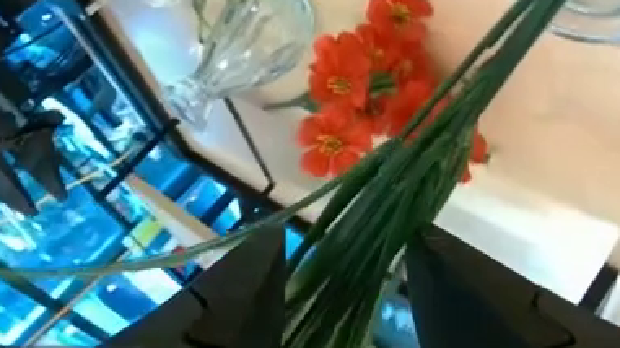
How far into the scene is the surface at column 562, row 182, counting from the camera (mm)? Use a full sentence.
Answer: The photo places the surface at column 562, row 182 at a depth of 326 millimetres.
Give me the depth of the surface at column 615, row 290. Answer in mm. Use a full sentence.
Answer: Relative to the camera, the surface at column 615, row 290 sits at a depth of 369 millimetres.
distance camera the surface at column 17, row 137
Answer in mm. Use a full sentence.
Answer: The surface at column 17, row 137 has a depth from the camera of 537 millimetres.
